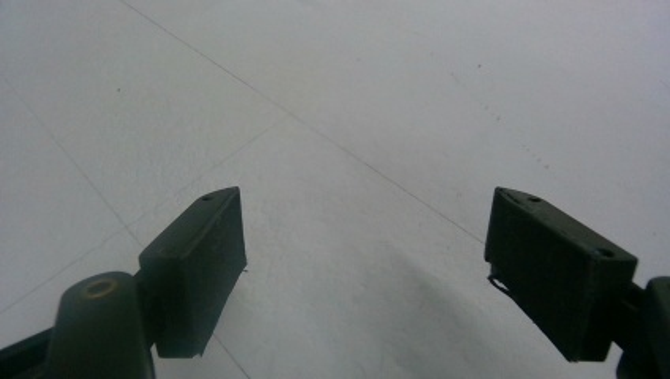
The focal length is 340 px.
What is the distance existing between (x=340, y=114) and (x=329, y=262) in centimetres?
8.3

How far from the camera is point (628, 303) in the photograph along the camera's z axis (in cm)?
6.2

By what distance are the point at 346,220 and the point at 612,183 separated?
12.5 cm

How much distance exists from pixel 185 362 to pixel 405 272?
0.083m

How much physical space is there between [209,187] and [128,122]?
0.066m

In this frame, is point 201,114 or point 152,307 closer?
point 152,307

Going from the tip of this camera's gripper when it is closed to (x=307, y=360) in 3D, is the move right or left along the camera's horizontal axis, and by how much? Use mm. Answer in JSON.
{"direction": "left", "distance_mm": 18}

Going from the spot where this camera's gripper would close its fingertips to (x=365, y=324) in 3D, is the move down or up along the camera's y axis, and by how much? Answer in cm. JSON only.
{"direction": "down", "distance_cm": 4.2}

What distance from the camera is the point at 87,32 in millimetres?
227

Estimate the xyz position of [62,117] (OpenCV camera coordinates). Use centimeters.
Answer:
(-14.4, -3.8, 18.0)

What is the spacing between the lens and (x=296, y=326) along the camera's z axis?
12.1 centimetres

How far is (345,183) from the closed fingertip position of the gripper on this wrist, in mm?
45

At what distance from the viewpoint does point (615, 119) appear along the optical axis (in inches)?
7.19

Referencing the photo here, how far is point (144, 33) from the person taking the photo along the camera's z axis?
0.745 ft

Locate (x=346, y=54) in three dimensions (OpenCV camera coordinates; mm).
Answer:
(8, -84, 214)

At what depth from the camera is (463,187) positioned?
6.15 inches

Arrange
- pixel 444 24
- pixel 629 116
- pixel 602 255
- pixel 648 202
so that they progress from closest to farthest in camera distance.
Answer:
pixel 602 255 < pixel 648 202 < pixel 629 116 < pixel 444 24

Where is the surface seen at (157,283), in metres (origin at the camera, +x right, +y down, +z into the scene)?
(-0.033, 0.018, 0.065)

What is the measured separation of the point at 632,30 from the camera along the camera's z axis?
23.2 cm

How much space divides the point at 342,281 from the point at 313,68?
13.2 centimetres

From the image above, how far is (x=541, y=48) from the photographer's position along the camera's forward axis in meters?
0.220

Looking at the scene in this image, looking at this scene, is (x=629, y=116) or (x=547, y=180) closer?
(x=547, y=180)

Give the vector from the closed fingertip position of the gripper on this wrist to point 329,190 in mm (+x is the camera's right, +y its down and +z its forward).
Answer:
(-11, -6, 42)

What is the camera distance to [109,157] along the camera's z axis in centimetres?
16.5

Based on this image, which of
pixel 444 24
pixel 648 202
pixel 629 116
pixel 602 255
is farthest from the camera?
pixel 444 24

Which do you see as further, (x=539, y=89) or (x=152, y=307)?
(x=539, y=89)

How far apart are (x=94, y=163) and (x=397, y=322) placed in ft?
0.509
